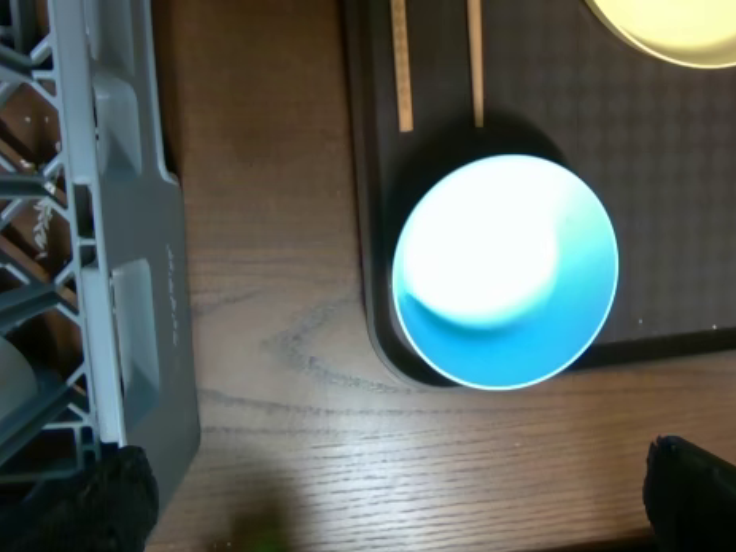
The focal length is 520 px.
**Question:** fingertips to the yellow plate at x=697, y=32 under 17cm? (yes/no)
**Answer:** No.

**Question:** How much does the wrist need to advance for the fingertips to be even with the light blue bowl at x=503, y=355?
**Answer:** 0.173m.

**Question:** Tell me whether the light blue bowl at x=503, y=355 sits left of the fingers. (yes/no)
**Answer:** No.

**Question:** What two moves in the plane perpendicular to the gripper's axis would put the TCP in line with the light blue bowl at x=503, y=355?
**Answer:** 0.064m right and 0.089m down.

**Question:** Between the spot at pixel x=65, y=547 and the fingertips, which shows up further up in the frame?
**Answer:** The fingertips.

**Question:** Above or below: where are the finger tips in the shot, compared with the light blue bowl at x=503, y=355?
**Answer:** Below.

